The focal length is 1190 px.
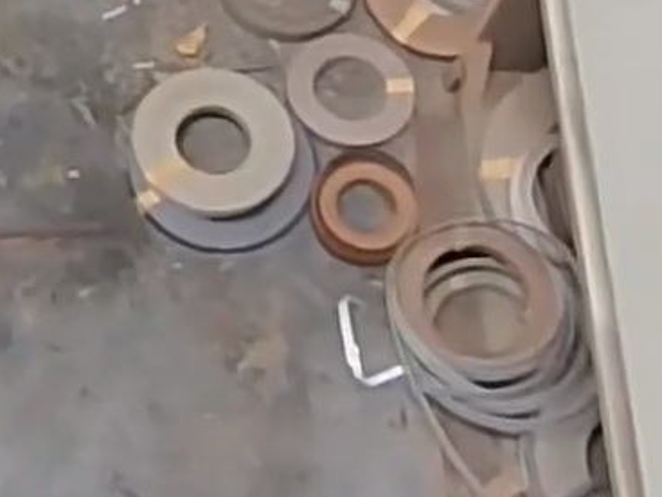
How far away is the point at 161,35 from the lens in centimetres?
181.1

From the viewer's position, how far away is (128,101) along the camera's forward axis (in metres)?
1.743

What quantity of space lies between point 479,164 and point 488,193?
0.168 ft

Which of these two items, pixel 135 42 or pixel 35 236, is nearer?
pixel 35 236

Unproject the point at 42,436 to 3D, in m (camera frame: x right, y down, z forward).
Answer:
(-0.378, 0.249, 1.540)

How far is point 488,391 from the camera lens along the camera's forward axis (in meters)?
1.618

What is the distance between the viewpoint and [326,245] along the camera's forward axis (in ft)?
5.569

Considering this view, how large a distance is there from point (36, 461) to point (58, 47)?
25.52 inches

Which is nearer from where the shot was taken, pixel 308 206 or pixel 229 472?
pixel 229 472

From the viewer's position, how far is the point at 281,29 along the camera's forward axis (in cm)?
185.1

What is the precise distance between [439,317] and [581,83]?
0.449m

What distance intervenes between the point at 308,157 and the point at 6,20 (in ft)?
1.745

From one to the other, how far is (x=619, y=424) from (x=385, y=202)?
597 millimetres

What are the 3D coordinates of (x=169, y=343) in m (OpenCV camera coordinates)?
(-0.219, 0.129, 1.613)

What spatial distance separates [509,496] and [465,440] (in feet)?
0.280

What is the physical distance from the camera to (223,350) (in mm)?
1627

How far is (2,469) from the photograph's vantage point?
1516 millimetres

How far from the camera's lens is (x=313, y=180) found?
1.722 m

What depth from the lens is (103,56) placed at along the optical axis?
178.8cm

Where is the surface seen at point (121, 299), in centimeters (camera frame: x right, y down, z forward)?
(-28.8, 7.2, 162.4)
